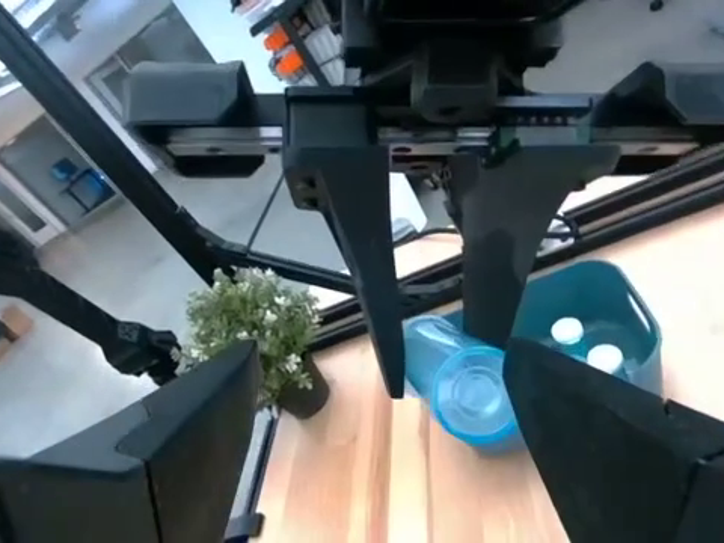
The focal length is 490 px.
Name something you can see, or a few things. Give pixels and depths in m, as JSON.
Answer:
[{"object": "potted plant", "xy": [252, 326], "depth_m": 0.547}, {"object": "teal bin", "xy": [605, 326], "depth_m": 0.506}, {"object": "blue bottle", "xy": [469, 395], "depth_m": 0.115}]

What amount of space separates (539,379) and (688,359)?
439mm

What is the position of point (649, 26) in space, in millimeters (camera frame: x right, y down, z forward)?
(1615, -1383, 2827)

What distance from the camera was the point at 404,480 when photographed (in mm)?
503

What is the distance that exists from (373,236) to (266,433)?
0.59 metres

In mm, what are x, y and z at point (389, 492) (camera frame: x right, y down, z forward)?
(28, 228, 502)

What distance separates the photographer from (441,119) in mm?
142

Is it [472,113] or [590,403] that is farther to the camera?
[472,113]

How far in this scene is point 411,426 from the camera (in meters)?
0.55

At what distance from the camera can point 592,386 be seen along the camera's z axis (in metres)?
0.08

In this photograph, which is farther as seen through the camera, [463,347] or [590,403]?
[463,347]

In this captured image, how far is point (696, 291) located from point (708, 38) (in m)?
2.57

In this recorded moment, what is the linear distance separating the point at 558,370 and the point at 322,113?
0.304 feet

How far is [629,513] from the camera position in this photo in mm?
71

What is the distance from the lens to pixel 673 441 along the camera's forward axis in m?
0.06

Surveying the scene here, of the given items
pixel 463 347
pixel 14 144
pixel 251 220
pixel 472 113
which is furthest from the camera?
pixel 14 144

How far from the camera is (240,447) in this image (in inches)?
3.55

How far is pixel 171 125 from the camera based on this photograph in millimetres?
133
